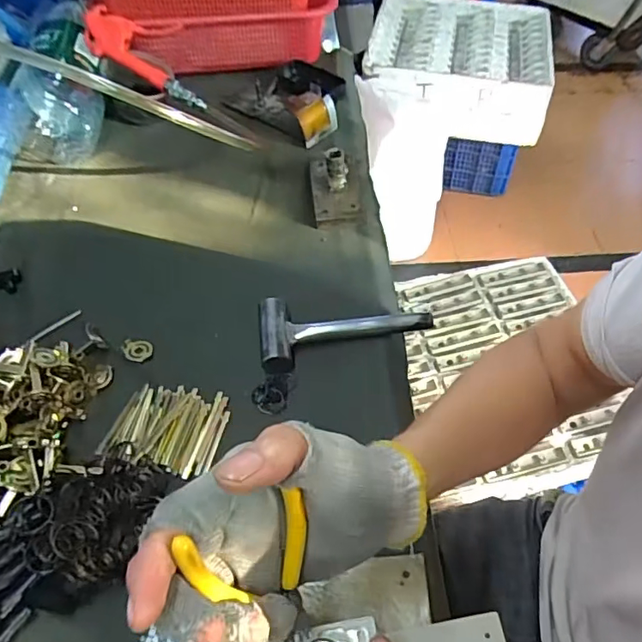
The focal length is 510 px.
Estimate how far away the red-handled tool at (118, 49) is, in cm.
70.6
